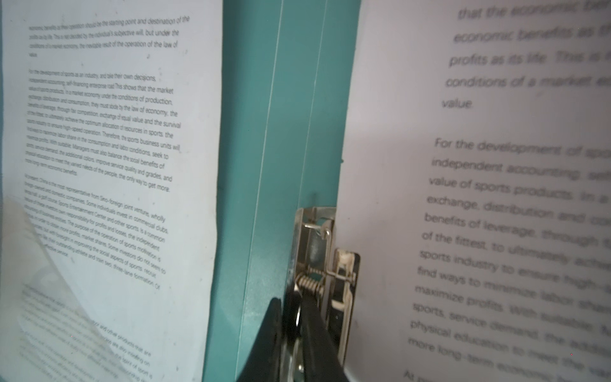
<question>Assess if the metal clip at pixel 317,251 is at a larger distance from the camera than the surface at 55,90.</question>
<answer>Nope.</answer>
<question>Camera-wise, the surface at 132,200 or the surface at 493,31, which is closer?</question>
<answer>The surface at 493,31.</answer>
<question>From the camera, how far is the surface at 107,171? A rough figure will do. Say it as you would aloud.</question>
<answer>One hundred thirty-two millimetres.</answer>
